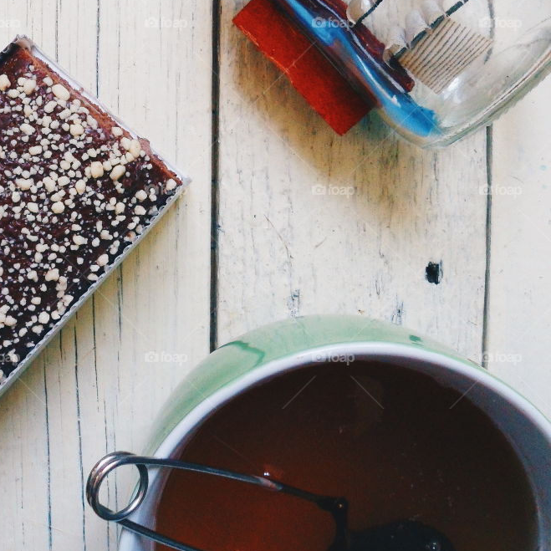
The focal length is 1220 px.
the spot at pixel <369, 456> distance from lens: 31.0 cm
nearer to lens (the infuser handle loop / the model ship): The infuser handle loop
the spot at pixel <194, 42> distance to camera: 35.4 cm
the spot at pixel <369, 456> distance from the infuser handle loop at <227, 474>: 4.5 cm
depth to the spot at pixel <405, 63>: 33.0 cm
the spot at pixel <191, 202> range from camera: 35.3 cm
